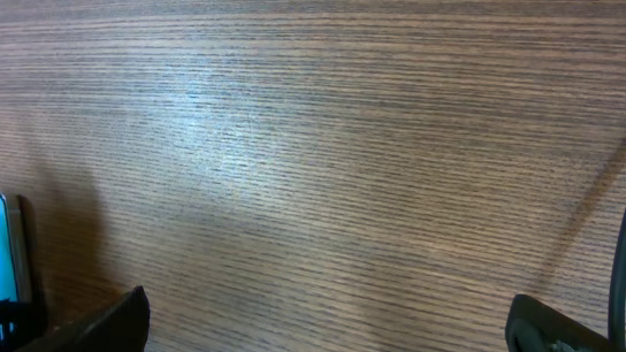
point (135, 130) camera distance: 19.2 cm.
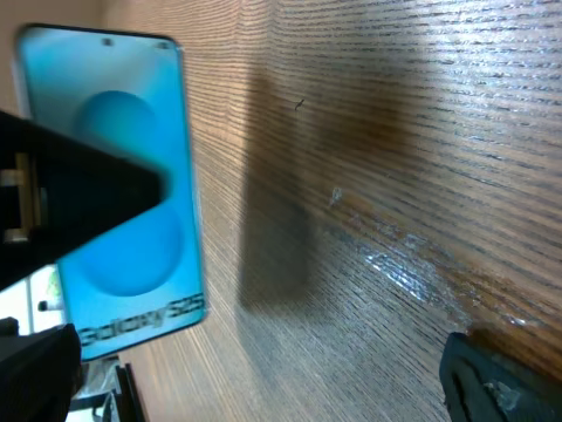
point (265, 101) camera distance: 17.4 cm.
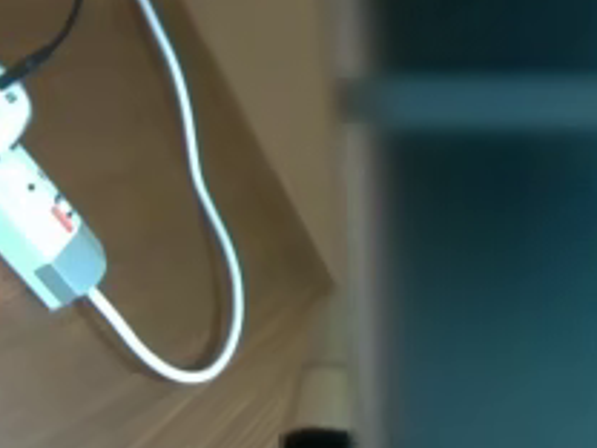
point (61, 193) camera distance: 70.4 cm.
